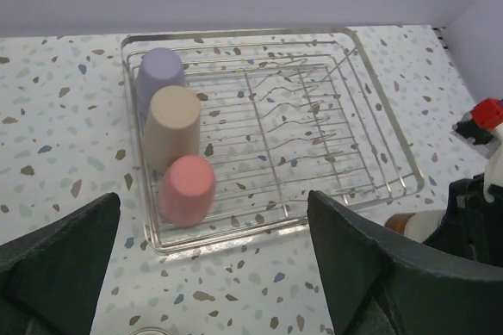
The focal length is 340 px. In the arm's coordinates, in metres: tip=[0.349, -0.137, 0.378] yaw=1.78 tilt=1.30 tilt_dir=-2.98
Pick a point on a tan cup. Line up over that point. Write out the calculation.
Tan cup: pixel (172, 125)
Going straight down, the gripper lands at: (171, 269)
Gap right in the image: about -0.019 m
Gap up in the image: about 0.144 m
Image right, in the arm's axes = (cos(yaw), sin(yaw)) = (cos(1.78), sin(1.78)) = (-0.208, 0.978)
Image up, in the arm's axes = (-sin(yaw), cos(yaw)) = (-0.978, -0.208)
Move = gap right * image right + gap up * image up = -0.019 * (-0.208, 0.978) + 0.144 * (-0.978, -0.208) = (-0.137, -0.049) m
Target = tip + move = (0.349, -0.137) + (-0.137, -0.049) = (0.212, -0.186) m
Distance to move = sqrt((-0.137)^2 + (-0.049)^2) = 0.145 m
Lined up already (within 0.02 m)? 0.145 >= 0.02, so no
